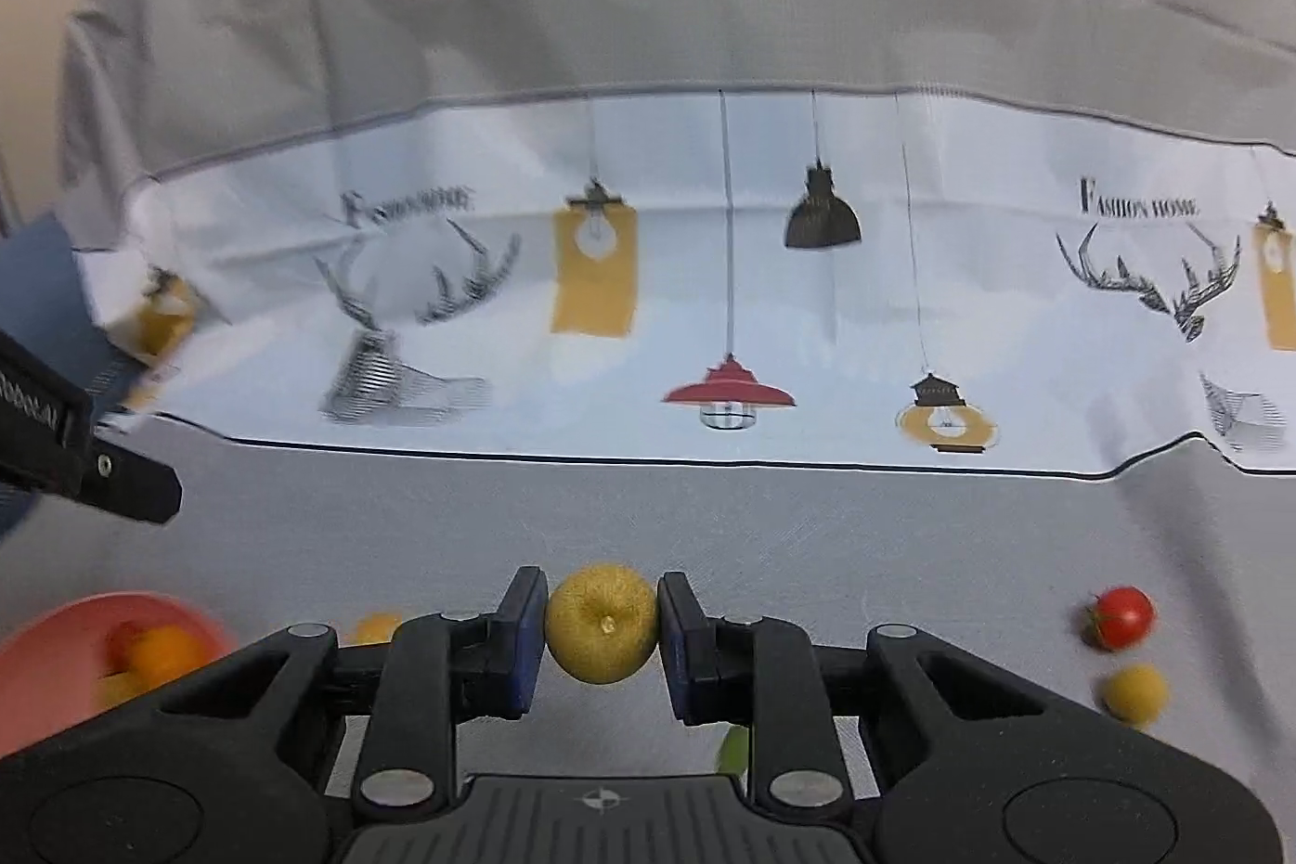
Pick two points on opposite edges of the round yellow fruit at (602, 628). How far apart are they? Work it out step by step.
Real span: about 2.4 cm
Edges: (602, 563), (602, 685)
Apparent span = 685 - 563 = 122 px
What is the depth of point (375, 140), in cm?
49.8
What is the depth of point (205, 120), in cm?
48.0
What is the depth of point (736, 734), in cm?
25.1
